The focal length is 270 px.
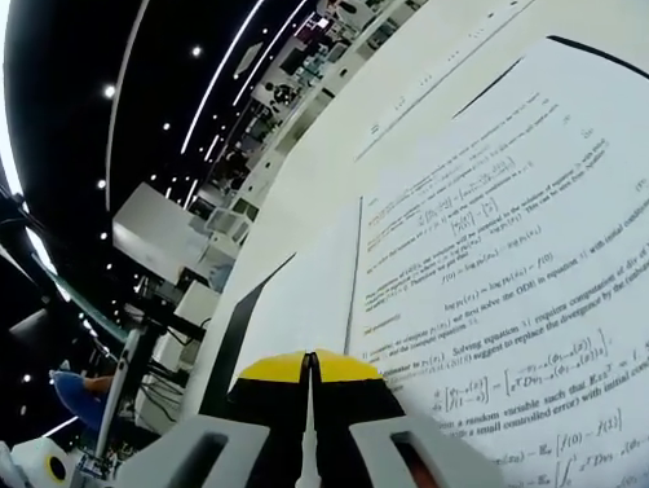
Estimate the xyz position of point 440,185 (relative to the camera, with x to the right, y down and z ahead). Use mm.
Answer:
(72, -35, 155)

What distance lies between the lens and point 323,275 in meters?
0.230

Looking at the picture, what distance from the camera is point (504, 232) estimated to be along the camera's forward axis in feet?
0.322

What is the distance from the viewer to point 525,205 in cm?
9.3

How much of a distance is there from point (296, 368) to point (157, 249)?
453.5 cm

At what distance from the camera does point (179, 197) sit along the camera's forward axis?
15.953 ft

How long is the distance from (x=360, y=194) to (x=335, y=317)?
0.434 ft

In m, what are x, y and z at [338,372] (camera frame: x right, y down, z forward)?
(0.006, 0.047, 0.093)

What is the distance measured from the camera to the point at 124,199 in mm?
3926

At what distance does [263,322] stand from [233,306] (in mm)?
202

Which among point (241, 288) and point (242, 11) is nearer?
point (241, 288)

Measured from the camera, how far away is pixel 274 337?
0.803 ft

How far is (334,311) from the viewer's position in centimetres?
18.5

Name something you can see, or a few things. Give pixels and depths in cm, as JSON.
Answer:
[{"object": "printed page", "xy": [502, 308], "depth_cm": 8.3}]

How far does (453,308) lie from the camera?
0.103 m

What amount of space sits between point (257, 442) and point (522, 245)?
0.360 ft

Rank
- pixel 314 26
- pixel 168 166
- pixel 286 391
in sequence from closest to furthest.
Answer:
pixel 286 391 < pixel 314 26 < pixel 168 166

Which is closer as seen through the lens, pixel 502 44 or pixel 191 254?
pixel 502 44
